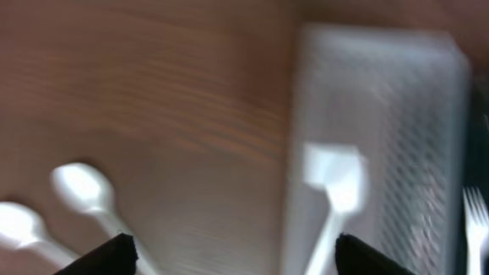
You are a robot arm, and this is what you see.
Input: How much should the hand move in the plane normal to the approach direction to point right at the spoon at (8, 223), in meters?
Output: Left by 0.259m; down by 0.139m.
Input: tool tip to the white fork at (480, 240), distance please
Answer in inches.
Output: Around 14.0in.
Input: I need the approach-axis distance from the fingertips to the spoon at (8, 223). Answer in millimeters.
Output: Around 174mm.
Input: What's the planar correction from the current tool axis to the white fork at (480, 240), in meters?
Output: Right by 0.279m; down by 0.151m.
